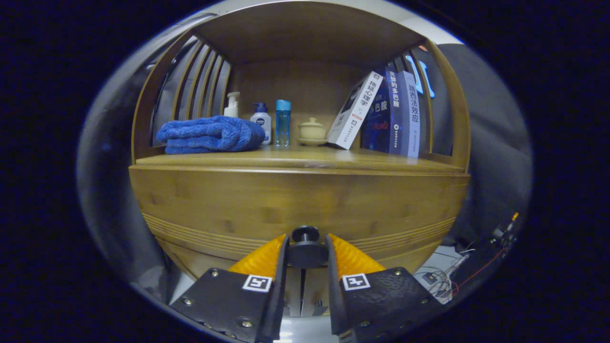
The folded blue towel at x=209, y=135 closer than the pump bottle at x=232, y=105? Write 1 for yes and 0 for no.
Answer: 1
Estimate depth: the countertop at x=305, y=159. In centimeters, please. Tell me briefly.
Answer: Maybe 14.7 centimeters.
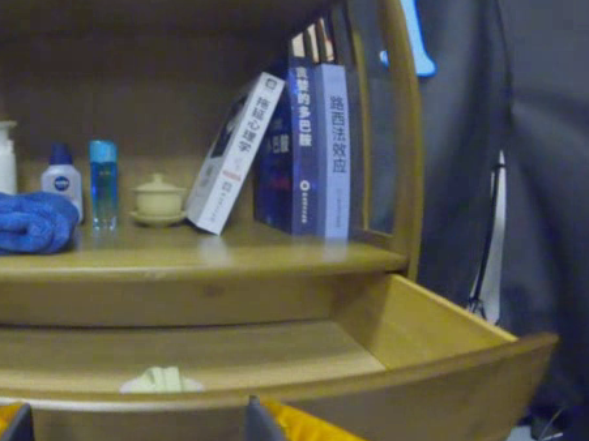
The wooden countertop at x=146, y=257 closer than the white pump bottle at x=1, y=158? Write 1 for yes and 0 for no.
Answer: 1
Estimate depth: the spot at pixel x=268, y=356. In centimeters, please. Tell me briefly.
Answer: Maybe 43.3 centimeters.
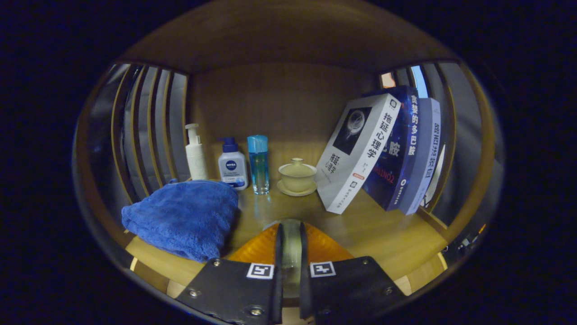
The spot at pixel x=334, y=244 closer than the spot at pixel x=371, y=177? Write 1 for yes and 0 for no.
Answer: 1
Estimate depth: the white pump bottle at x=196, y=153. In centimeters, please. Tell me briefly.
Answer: Maybe 27.9 centimeters.
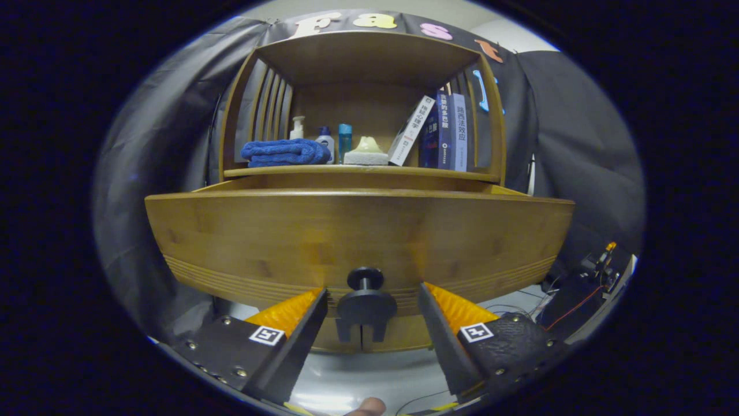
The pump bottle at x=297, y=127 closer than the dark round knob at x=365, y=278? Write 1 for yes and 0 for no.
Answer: 0
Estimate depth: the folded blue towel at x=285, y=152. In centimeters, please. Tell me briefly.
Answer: Maybe 31.7 centimeters.
